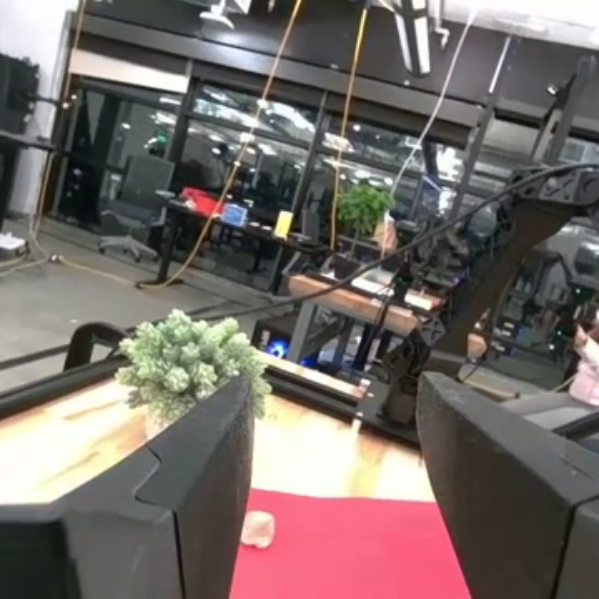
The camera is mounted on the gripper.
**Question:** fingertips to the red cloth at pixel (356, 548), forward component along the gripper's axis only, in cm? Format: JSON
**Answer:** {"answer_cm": 28.0}

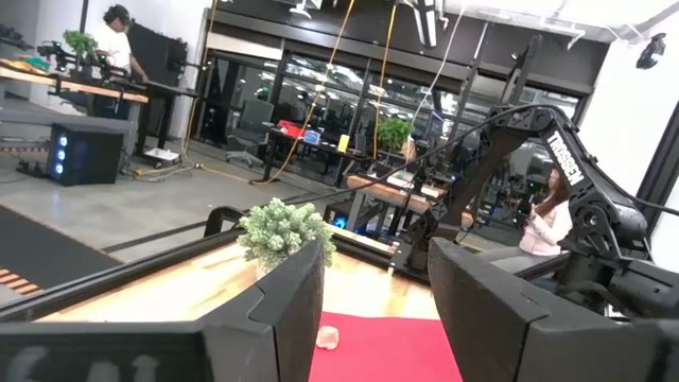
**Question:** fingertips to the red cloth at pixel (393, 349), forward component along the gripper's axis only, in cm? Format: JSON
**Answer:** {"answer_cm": 28.0}

